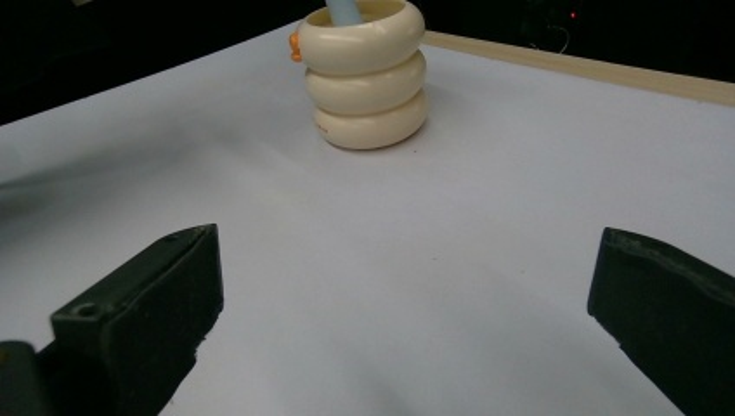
Estimate depth: the cup at x=368, y=73.
Answer:
around 27.8 cm
camera to the point at x=117, y=160 distance pls
Answer:
around 37.8 cm
Taking 20 cm as the threshold, is the point at x=413, y=108 beyond it from the camera? Answer yes or no.
Answer:
yes
In this picture, how far from the camera is the point at x=520, y=361?
Answer:
around 17.2 cm
What's the distance from my viewpoint to the point at x=273, y=165?
Answer:
around 32.9 cm
How far back from the lens is the point at x=449, y=215?
Answer:
around 25.0 cm
What depth would a depth sensor at the camera report for the point at x=389, y=340?
Answer:
around 19.0 cm
